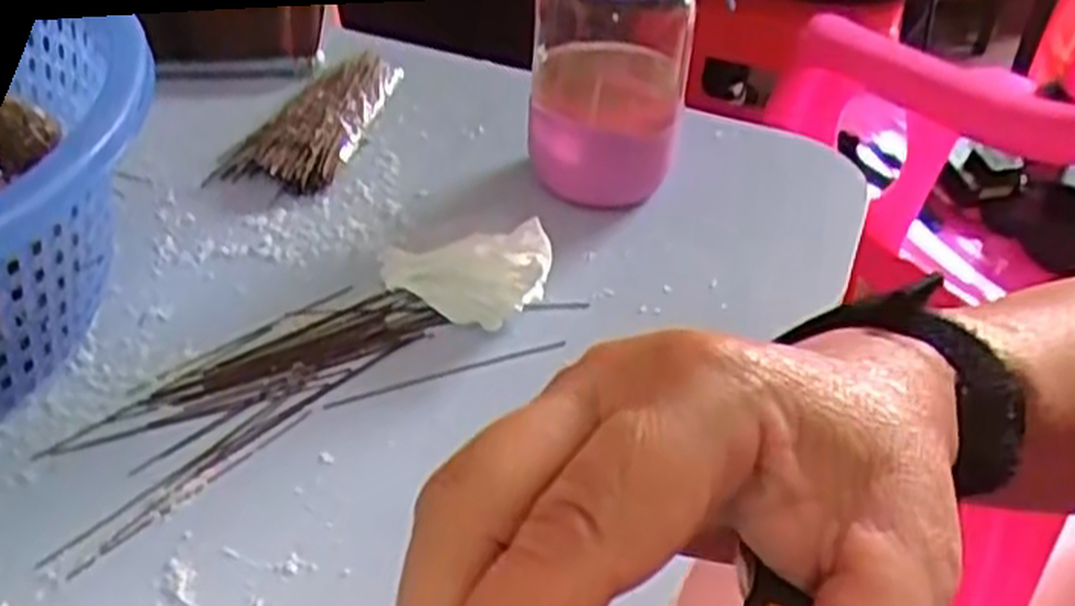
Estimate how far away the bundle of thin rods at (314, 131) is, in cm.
50.6
